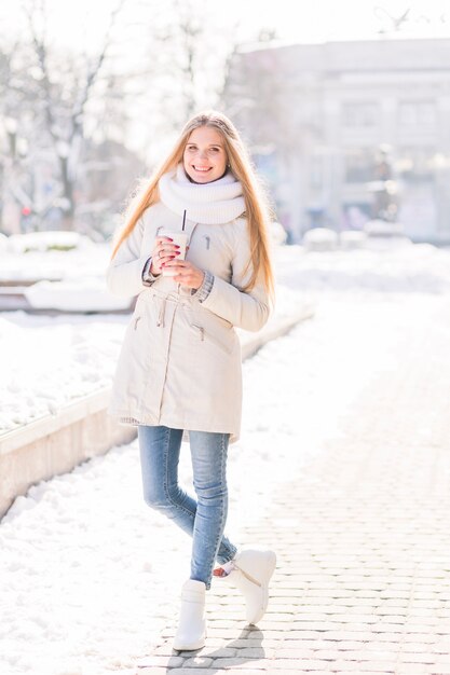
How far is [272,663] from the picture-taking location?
4.48 meters

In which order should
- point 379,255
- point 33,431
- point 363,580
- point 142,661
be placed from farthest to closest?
point 379,255 > point 33,431 > point 363,580 > point 142,661

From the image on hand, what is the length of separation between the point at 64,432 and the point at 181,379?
3120mm

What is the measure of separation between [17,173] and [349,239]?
43.0 ft

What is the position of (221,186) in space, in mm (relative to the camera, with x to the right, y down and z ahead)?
(-11, -511, 4594)

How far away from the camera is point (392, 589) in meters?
5.46

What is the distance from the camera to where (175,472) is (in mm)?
4691

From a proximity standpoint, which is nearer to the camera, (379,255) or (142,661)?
(142,661)

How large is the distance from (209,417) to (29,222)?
52510mm

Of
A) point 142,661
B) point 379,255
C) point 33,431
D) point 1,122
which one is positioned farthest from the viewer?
point 1,122

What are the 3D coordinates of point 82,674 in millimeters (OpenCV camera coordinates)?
(-459, 1086, 4395)

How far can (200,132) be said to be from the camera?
15.1 feet

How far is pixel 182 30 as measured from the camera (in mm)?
41781

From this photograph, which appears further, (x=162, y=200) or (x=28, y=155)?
(x=28, y=155)

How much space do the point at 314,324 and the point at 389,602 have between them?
13149 mm

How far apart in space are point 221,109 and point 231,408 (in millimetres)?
45038

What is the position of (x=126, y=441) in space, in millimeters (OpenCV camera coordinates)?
(-651, 690, 9039)

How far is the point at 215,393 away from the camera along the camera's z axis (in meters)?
4.55

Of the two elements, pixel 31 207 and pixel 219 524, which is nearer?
pixel 219 524

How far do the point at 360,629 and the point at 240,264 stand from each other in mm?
1380

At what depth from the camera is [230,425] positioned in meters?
4.58

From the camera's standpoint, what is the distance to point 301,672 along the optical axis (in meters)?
4.38

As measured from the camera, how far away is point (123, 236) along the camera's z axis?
189 inches
